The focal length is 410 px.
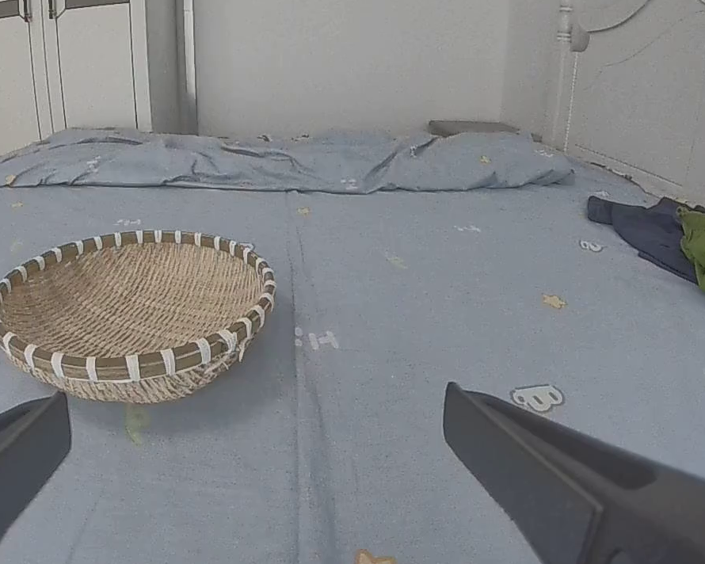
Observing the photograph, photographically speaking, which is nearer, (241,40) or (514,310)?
(514,310)

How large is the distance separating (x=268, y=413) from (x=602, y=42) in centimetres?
151.3

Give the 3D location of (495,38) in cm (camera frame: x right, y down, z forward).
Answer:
(76.4, -115.6, 180.6)

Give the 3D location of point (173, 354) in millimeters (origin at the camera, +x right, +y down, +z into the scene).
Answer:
(-124, 55, 276)

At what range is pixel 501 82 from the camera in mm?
1926

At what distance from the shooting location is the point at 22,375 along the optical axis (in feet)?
1.041

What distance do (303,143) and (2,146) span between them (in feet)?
3.918

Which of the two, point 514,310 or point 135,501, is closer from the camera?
point 135,501

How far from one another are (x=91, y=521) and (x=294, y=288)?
0.350 m

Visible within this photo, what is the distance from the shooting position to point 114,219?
656 millimetres

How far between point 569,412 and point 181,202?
724 millimetres

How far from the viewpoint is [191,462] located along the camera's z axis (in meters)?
0.293

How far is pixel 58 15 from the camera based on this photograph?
0.950 m

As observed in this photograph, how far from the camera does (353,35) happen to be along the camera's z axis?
1.672 m

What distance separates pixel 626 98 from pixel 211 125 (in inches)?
65.78

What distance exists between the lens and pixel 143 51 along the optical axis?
109.5 centimetres

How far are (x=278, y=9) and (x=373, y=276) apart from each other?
1570 mm

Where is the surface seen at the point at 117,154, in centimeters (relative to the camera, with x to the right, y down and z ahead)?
(-55.7, -29.3, 84.0)

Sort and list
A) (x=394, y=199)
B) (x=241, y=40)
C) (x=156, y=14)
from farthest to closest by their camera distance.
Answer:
(x=241, y=40), (x=156, y=14), (x=394, y=199)

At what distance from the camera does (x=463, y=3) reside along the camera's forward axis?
5.552 ft

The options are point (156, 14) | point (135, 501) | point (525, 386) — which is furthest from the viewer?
point (156, 14)

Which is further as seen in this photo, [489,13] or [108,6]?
[489,13]

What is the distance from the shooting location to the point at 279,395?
0.368 m
